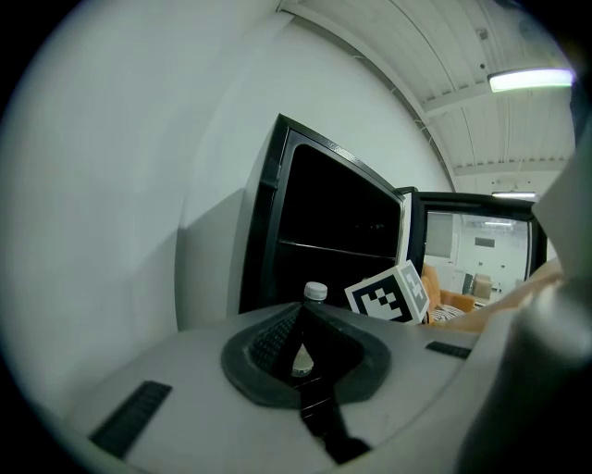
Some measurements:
In the actual world, the surface at (x=221, y=188) is how far from the surface at (x=335, y=326)?
Answer:
about 502 mm
Determine the distance from the surface at (x=354, y=130) to the surface at (x=392, y=159).
Answer:
about 445 mm
How far is the surface at (x=178, y=263) from me, looking through this camera?
Answer:
about 355 mm
Under 800 mm from the camera, the surface at (x=221, y=188)? (yes/no)
Answer:
yes
Determine whether the surface at (x=335, y=326) is located at a distance greater than 40 mm from the camera. (yes/no)
Answer:
yes
